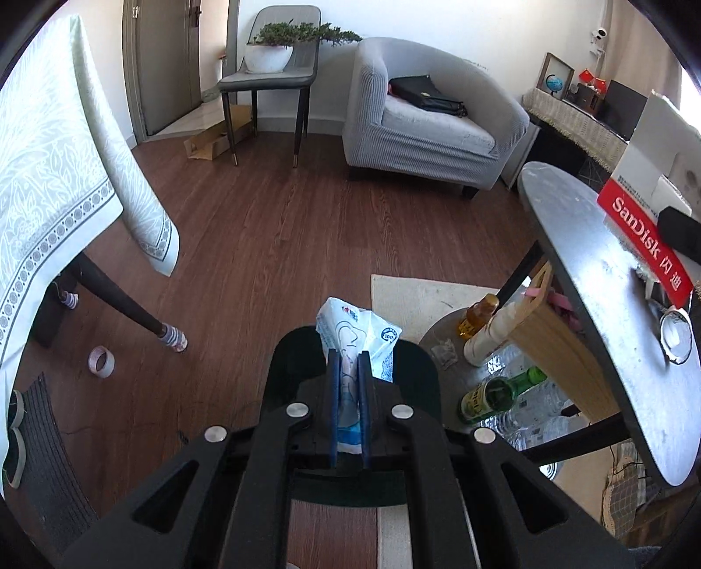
Question: What's farther from the viewpoint: point (216, 94) or the wooden box at pixel (557, 342)?
a. the wooden box at pixel (557, 342) b. point (216, 94)
Answer: b

Question: The wooden box at pixel (557, 342) and the black bin at pixel (421, 372): distance?
a. 19.5 cm b. 12.9 cm
Answer: a

Question: Which one is more distant from the lens: the black bin at pixel (421, 372) or the crumpled white-and-blue plastic wrapper at pixel (357, 335)?
a. the black bin b. the crumpled white-and-blue plastic wrapper
Answer: a

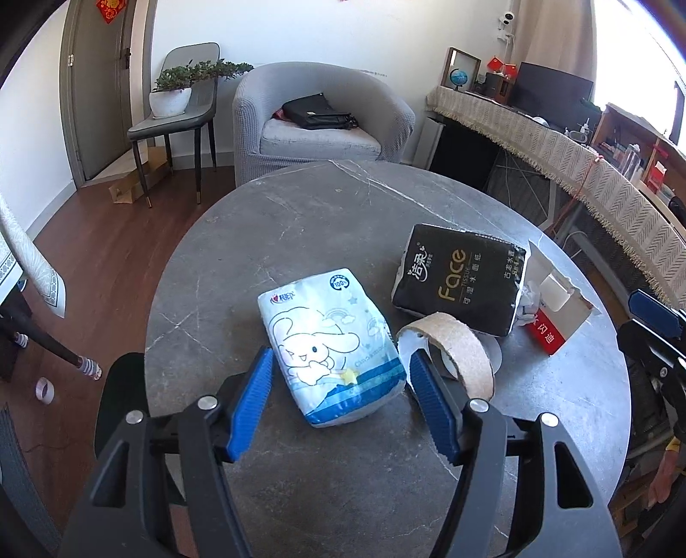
Question: What's farther from the viewpoint: the blue pack at pixel (330, 344) or point (265, 230)?
a. point (265, 230) b. the blue pack at pixel (330, 344)
Answer: a

Question: The blue pack at pixel (330, 344) and point (392, 141): distance?
a. 409.5 cm b. 818.7 cm c. 204.9 cm d. 102.5 cm
Answer: d

Question: Which one is more distant from the lens: point (304, 283) or point (392, 141)?
a. point (304, 283) b. point (392, 141)
Answer: b

